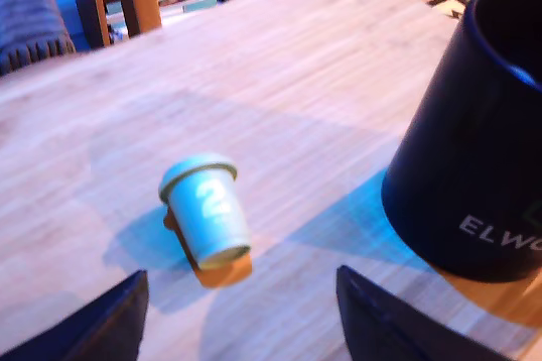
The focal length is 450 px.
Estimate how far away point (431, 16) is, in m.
0.328
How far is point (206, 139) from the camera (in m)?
0.247
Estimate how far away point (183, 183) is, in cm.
19.0
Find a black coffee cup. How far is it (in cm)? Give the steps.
Location: (462, 192)
Edges: (461, 19), (461, 274)
Apparent span = 274 - 19 = 255 px
True span ≈ 10.5 cm
Depth = focal length * true span / apparent span = 450 * 10.5 / 255 = 18.5 cm
